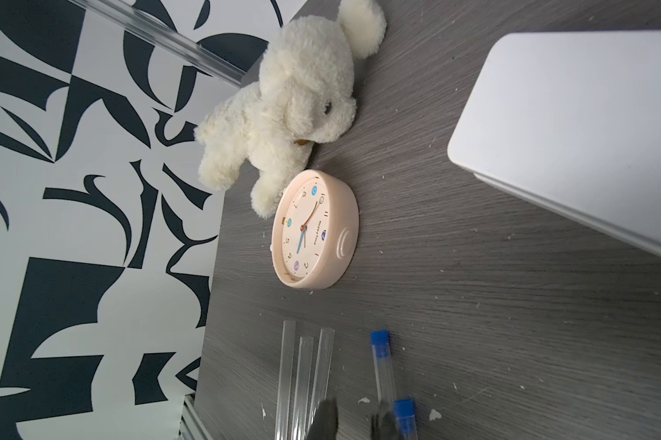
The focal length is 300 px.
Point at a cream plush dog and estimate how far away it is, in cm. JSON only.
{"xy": [294, 110], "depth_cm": 28.0}
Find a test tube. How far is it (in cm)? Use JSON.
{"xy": [385, 380], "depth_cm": 25.0}
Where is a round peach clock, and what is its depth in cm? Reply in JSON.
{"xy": [314, 229], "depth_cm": 30.8}
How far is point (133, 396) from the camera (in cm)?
59.5
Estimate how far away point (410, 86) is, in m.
0.283
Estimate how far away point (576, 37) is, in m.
0.133
